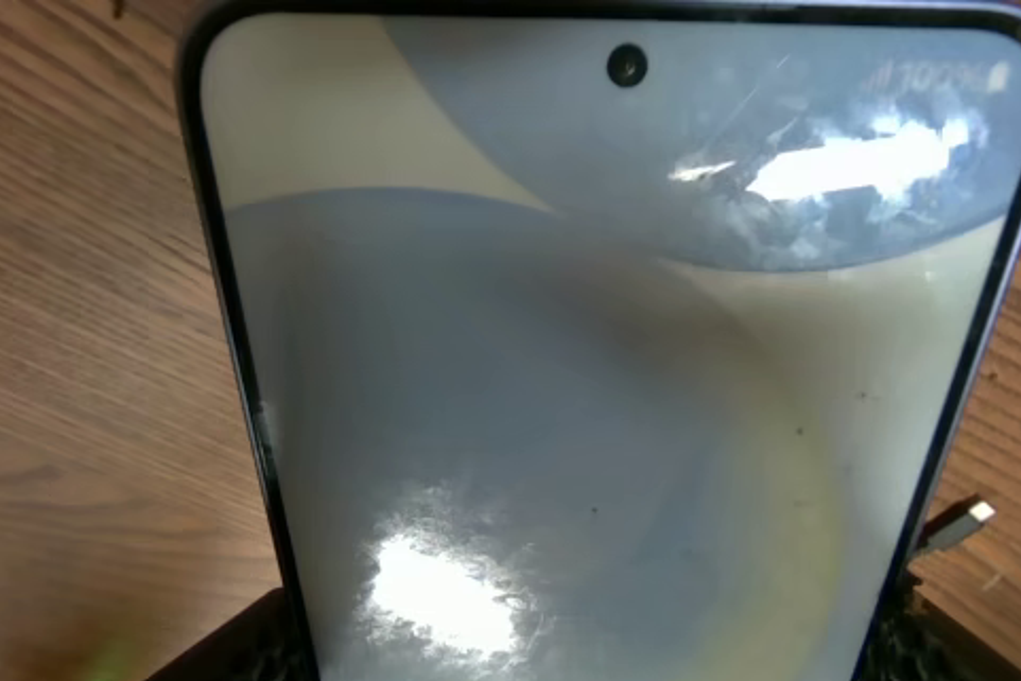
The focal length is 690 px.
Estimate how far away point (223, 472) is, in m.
0.252
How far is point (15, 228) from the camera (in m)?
0.195
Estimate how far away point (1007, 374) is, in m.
0.245
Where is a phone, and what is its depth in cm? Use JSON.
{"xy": [614, 232], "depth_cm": 6.3}
